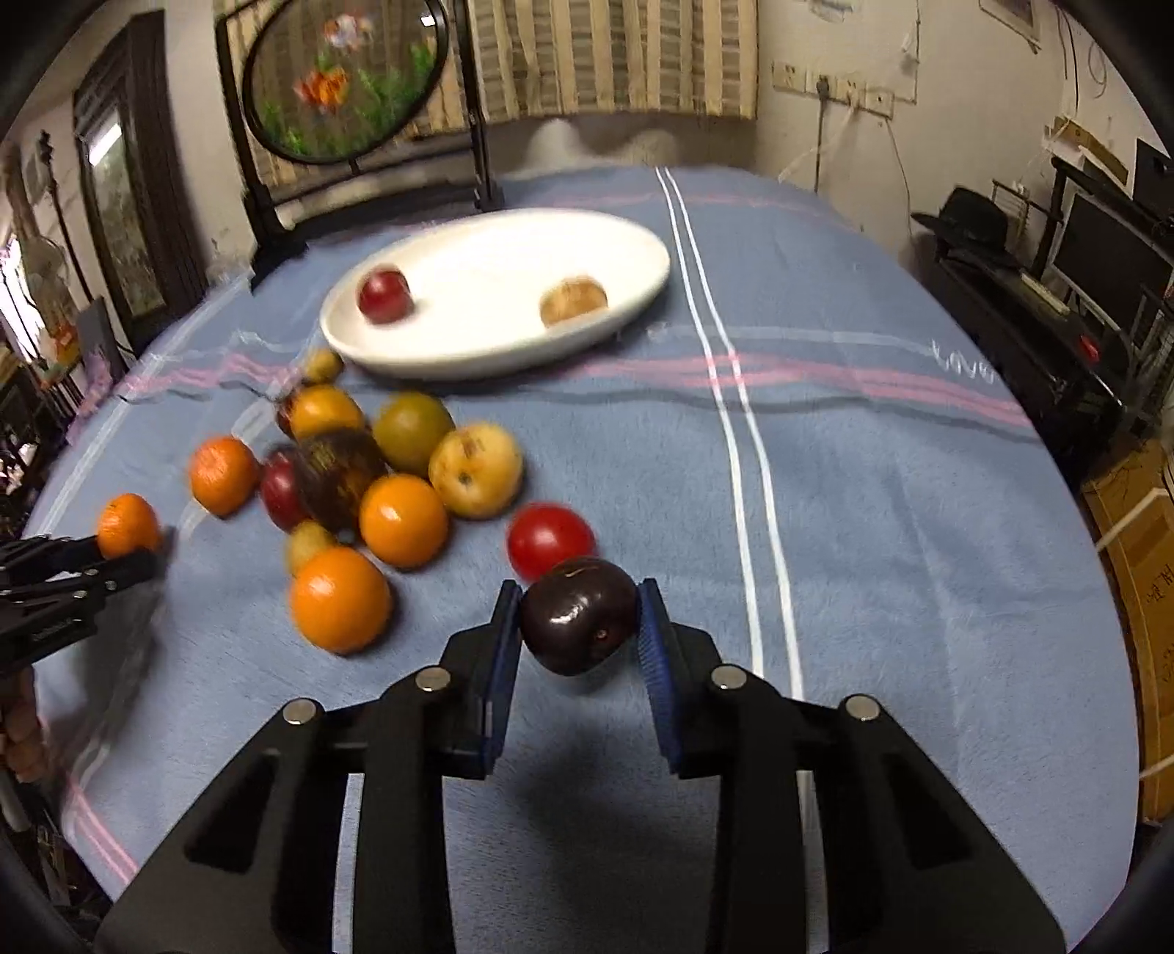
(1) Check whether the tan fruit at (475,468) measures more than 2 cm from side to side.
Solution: yes
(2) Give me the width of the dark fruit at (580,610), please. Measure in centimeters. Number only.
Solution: 3.2
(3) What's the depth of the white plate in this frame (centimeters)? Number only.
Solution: 34.2
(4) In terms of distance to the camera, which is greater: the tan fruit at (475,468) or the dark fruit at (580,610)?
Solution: tan fruit
